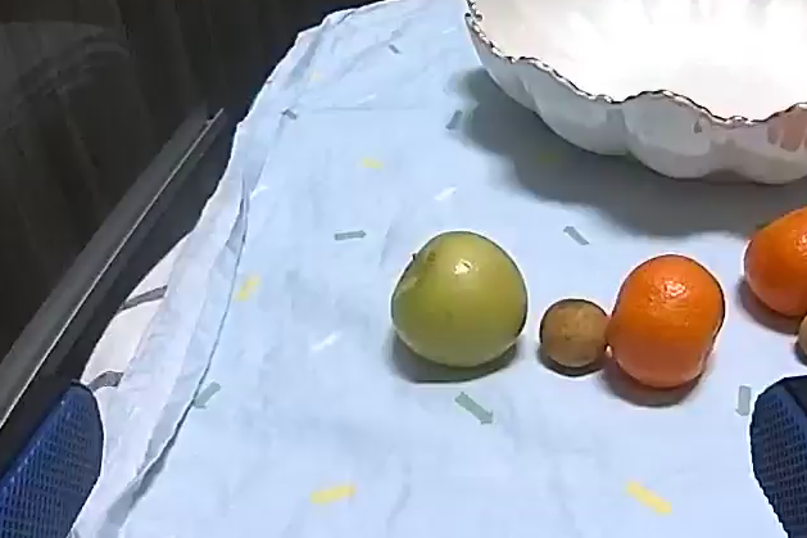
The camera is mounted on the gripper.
> Of the green apple and the white scalloped bowl, which one is farther from the camera?
The white scalloped bowl
> Quick check: width of the green apple?
46 mm
